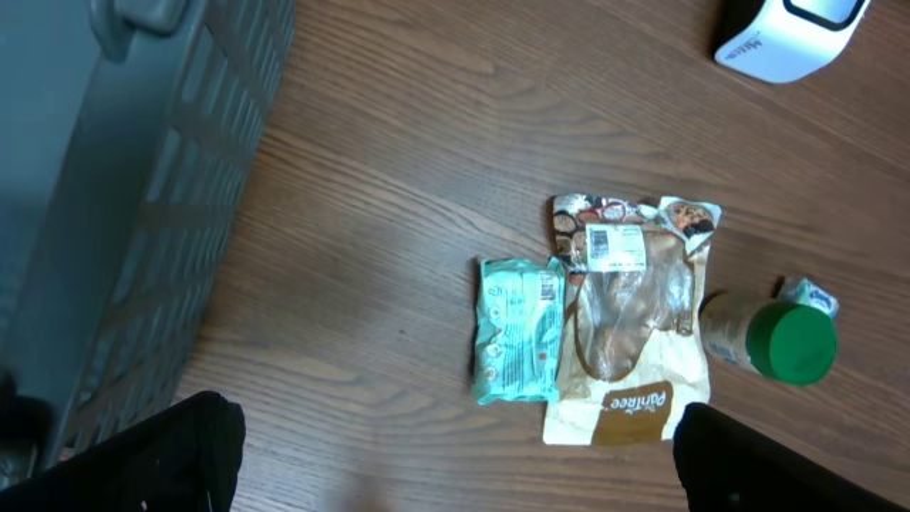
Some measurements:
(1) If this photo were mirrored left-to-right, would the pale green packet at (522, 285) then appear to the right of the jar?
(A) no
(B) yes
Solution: (B) yes
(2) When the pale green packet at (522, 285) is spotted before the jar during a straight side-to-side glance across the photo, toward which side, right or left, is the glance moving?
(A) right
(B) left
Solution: (A) right
